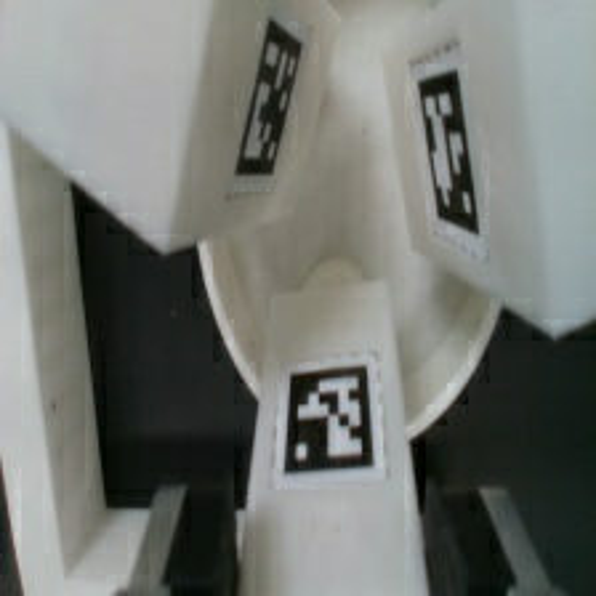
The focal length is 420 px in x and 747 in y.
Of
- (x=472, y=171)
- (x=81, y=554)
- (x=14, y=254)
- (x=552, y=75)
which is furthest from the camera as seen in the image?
(x=81, y=554)

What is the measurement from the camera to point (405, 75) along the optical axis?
11.3 cm

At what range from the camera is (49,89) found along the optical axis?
0.248 feet

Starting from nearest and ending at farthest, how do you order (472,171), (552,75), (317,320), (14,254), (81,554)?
(552,75), (472,171), (317,320), (14,254), (81,554)

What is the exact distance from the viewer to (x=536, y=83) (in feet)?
0.22

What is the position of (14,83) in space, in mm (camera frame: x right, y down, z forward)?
(-53, -22, 77)

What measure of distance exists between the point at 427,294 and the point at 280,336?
0.204 feet

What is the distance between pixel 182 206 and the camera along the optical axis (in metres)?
0.08

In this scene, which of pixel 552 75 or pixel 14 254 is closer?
pixel 552 75

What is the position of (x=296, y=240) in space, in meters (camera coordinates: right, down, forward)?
(-0.002, -0.011, 0.160)

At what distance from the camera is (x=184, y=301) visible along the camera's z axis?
0.579 ft

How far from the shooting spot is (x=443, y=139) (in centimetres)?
9.8

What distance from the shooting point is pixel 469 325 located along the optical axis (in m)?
0.14

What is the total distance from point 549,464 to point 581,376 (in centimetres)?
2.3

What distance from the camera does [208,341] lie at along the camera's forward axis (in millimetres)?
178

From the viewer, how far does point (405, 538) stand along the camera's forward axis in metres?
0.07

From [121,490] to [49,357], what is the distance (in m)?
0.05

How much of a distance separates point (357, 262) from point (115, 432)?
117 millimetres

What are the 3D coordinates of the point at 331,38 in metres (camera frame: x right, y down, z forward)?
(0.009, -0.044, 0.128)

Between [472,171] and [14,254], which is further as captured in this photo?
[14,254]

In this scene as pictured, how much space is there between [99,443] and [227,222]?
0.423 feet

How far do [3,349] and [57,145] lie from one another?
10.5 cm

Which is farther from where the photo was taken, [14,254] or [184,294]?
[184,294]
